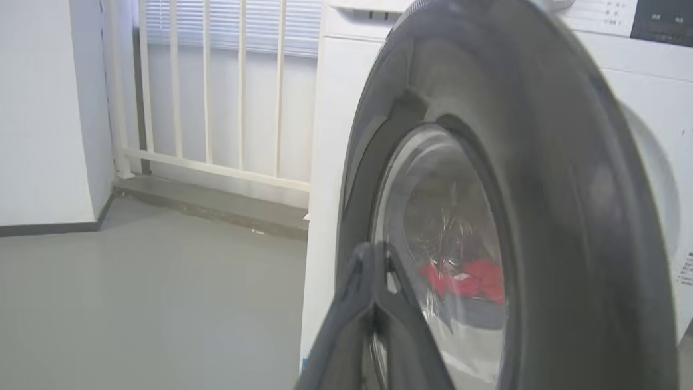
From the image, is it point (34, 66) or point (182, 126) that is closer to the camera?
point (34, 66)

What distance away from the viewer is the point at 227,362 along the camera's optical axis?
0.791 m

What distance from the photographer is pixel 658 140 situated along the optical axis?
1.224ft

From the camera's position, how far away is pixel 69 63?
127.8cm

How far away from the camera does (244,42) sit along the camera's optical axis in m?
1.423

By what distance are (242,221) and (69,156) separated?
0.699m

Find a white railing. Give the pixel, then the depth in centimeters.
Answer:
(208, 74), 151.4 centimeters

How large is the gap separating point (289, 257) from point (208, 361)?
0.569m

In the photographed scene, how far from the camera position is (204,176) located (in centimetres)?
177.5

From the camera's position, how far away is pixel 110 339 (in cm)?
84.0

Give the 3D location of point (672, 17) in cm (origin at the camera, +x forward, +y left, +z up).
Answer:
(34.7, -37.6, 20.9)

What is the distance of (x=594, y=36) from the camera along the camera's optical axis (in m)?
0.377

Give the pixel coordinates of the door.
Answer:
[547, 233]

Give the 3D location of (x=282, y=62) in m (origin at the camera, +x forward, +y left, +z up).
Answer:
(1.385, 0.253, 0.532)

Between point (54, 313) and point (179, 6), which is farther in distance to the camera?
point (179, 6)

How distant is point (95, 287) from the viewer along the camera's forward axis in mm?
1049

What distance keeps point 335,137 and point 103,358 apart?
0.783 metres

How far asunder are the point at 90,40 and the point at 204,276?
110.5 centimetres

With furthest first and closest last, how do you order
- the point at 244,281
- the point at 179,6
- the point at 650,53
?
the point at 179,6
the point at 244,281
the point at 650,53
